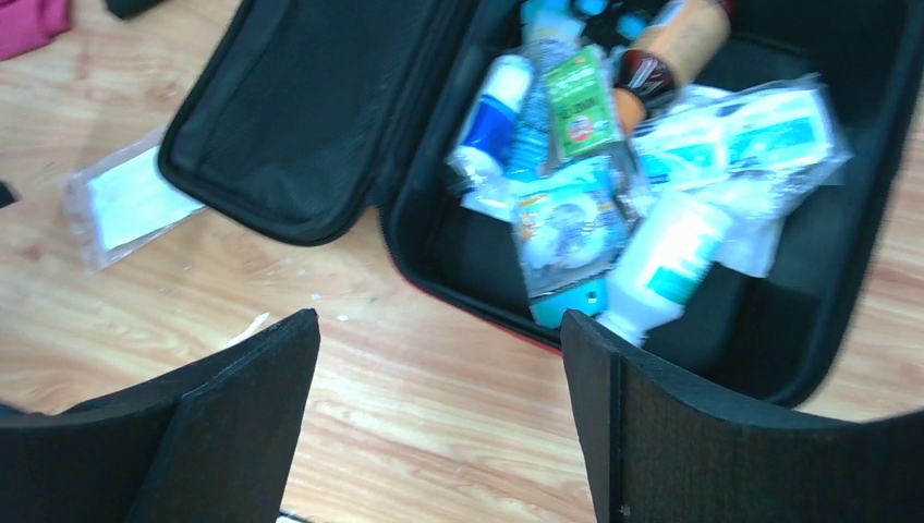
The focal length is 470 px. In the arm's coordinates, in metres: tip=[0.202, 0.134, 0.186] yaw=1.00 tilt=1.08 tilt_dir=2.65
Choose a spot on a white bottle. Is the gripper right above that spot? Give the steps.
White bottle: at (656, 277)
Spot straight below the gripper: (488, 340)
Error right in the image ≈ 0.098 m
Error up in the image ≈ 0.031 m
Image right, in the arm's axes = (cos(yaw), sin(yaw)) = (cos(1.00), sin(1.00)) = (0.540, 0.841)
Image up, in the arm's axes = (-sin(yaw), cos(yaw)) = (-0.841, 0.540)
Move = error right × image right + error up × image up = 0.098 × (0.540, 0.841) + 0.031 × (-0.841, 0.540) = (0.027, 0.099) m
New position = tip + move = (0.202, 0.134) + (0.027, 0.099) = (0.229, 0.233) m
Length of the move = √(0.027² + 0.099²) = 0.103 m
Lined up (within 0.02 m)? 0.103 ≥ 0.02, so no
